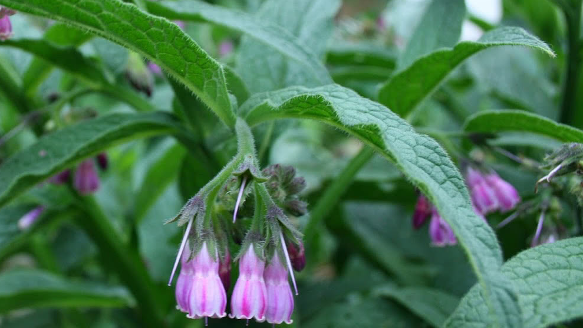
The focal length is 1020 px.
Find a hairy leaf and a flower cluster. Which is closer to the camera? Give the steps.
Hairy leaf: pixel (424, 178), depth ≈ 17.0 cm
Flower cluster: pixel (254, 249), depth ≈ 20.0 cm
Compare the depths: 17.0 < 20.0
Closer: hairy leaf
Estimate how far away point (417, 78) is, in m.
0.228
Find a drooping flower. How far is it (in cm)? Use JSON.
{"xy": [206, 286], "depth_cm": 20.0}
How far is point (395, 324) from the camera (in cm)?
25.7
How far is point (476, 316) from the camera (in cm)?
17.8
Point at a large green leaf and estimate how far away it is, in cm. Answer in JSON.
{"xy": [13, 187], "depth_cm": 22.4}
